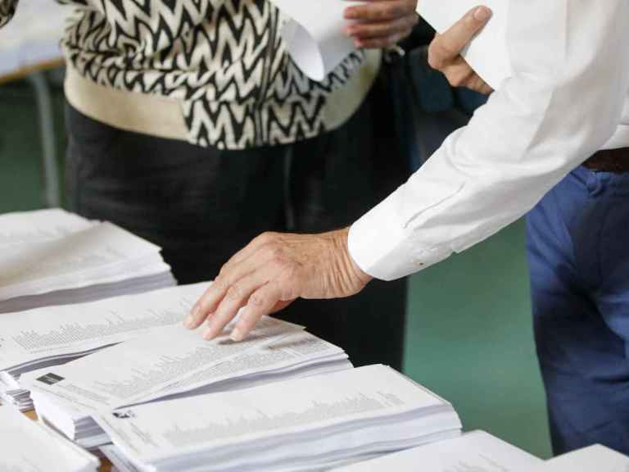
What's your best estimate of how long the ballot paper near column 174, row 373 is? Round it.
28 centimeters
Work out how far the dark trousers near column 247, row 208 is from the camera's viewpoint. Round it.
196 centimeters
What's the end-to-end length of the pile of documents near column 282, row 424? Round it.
29 centimeters
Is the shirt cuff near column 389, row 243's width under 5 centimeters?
No
